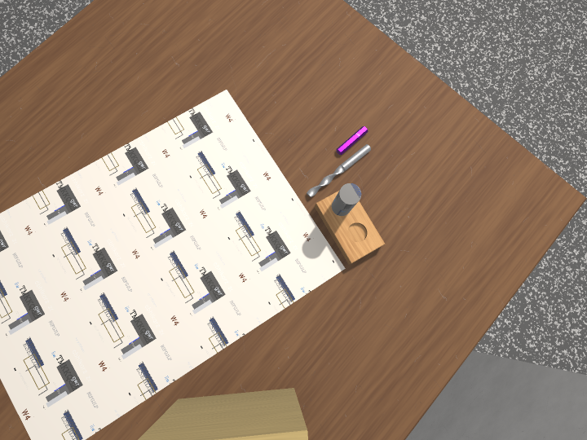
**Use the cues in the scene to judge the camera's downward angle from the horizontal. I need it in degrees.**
78 deg

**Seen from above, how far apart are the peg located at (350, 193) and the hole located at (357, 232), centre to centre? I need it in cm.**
2.8 centimetres

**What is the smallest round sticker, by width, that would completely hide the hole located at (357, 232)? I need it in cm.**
1.8 centimetres

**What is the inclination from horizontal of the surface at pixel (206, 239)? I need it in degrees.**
0 deg

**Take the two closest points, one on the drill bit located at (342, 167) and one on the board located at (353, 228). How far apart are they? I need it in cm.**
0.8 centimetres

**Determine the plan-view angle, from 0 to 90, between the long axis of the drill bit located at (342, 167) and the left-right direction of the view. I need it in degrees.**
40 deg

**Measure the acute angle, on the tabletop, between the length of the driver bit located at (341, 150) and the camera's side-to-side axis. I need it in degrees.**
43 deg

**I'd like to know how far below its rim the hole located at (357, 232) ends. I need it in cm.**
0.4 centimetres

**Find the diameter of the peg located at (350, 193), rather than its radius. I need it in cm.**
1.8 centimetres

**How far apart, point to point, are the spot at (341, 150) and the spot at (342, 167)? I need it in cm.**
1.7 centimetres

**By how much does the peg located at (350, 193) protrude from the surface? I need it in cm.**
4.4 centimetres

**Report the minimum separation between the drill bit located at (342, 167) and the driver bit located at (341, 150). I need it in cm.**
0.7 centimetres

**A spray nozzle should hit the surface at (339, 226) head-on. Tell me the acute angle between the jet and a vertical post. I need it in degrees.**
0 deg

